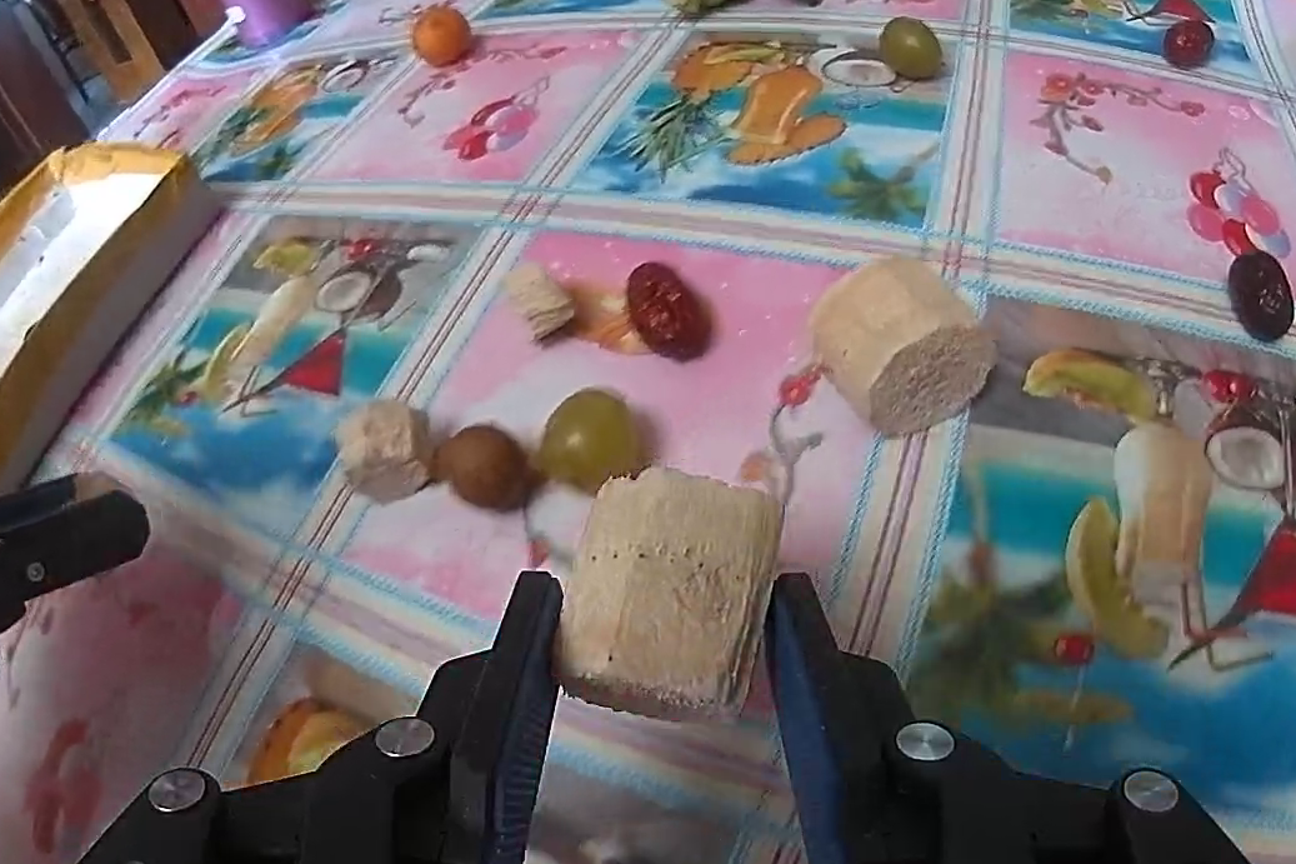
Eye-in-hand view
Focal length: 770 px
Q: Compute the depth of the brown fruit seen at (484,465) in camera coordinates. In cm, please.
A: about 17.8 cm
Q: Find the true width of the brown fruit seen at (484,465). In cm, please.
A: about 2.4 cm
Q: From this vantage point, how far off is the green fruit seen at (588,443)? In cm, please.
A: about 17.5 cm
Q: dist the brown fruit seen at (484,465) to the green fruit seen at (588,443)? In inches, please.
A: about 1.0 in
